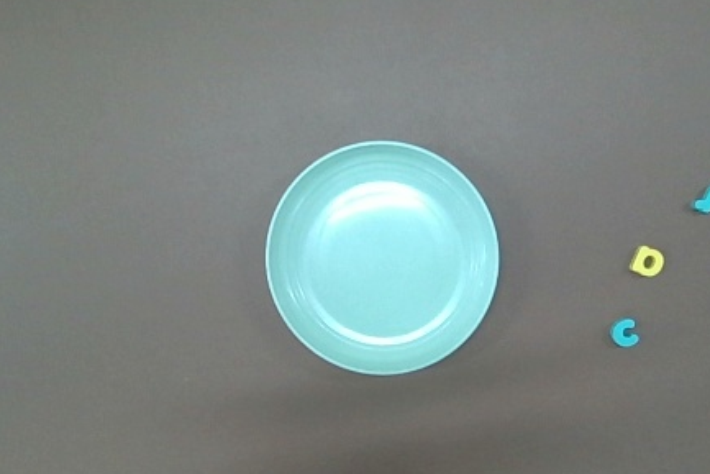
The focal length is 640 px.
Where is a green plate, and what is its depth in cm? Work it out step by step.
Position in the image: (382, 237)
Endpoints: (382, 141), (382, 374)
Apparent span = 374 - 141 = 233 px
Physical span ≈ 19.8 cm
Distance = focal length × physical span / apparent span = 640 × 19.8 / 233 = 54.4 cm
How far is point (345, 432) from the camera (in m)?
0.586
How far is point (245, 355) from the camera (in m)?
0.575
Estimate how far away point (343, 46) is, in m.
0.536
